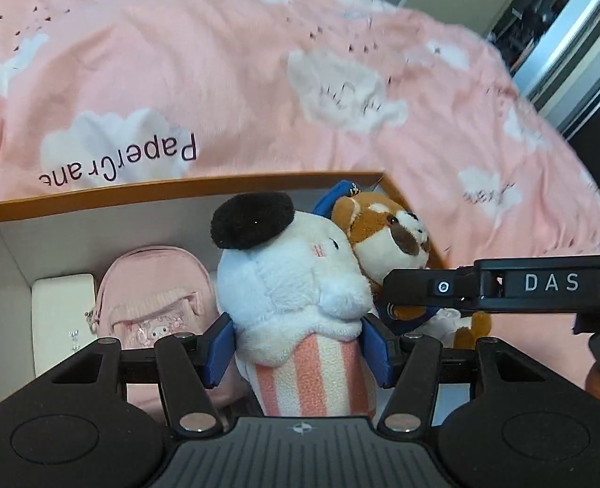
- the depth at the spot at (503, 49)?
- 3.283 metres
- How far off is the spot at (79, 98) from whoever took this picture?
- 0.275 metres
- Which object lies further away from the lens, the spot at (593, 240) or the orange box located at (188, 183)?
- The spot at (593, 240)
- I need to know which of the spot at (102, 362) and the white puppy plush located at (286, 266) is farther from the camera.
- The white puppy plush located at (286, 266)
- is the spot at (388, 161) closer than 0.7 metres to the camera
Yes or no?
- Yes
